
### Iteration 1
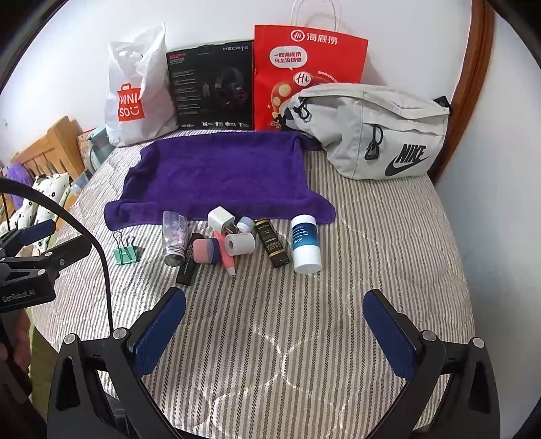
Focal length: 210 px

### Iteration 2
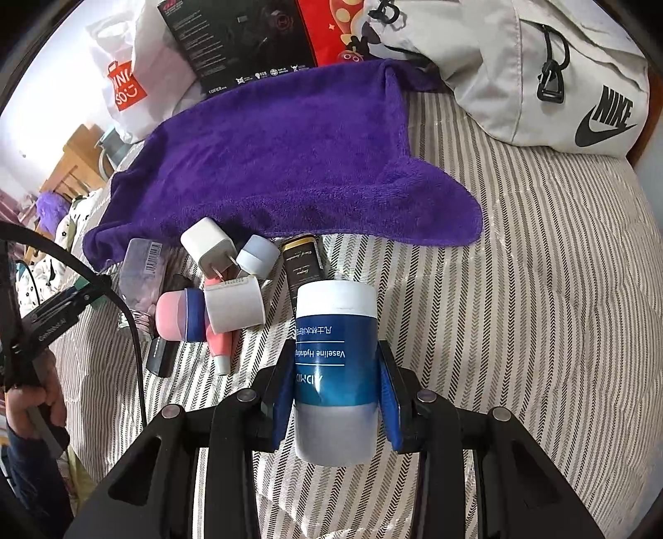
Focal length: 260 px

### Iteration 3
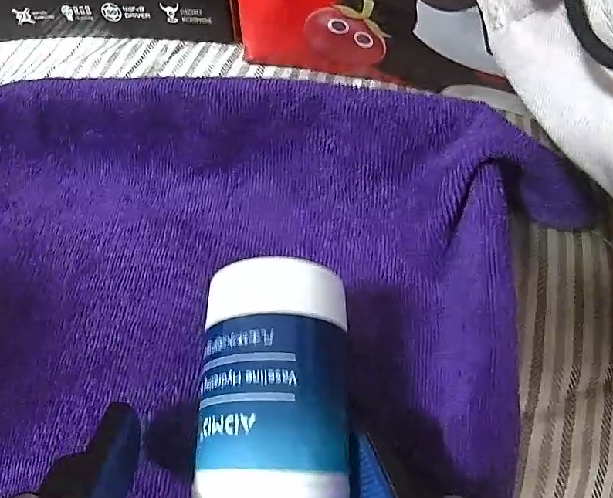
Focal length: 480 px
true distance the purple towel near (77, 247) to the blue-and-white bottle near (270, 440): 10.3 cm
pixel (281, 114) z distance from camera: 14.7 cm
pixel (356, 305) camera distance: 14.2 cm
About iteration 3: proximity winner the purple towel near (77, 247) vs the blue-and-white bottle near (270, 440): the blue-and-white bottle
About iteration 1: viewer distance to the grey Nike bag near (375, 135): 30.1 cm
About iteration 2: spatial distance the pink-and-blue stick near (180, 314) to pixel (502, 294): 19.9 cm
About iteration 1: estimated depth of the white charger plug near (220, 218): 27.9 cm
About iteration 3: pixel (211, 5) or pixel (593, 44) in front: pixel (593, 44)
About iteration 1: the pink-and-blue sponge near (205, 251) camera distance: 26.5 cm
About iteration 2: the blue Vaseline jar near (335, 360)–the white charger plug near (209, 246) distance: 10.4 cm
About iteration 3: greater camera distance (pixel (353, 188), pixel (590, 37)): pixel (353, 188)
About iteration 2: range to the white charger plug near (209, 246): 13.9 cm
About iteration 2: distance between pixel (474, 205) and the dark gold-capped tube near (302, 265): 11.3 cm
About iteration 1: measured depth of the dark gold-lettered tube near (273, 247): 28.7 cm
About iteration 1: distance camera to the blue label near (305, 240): 26.6 cm
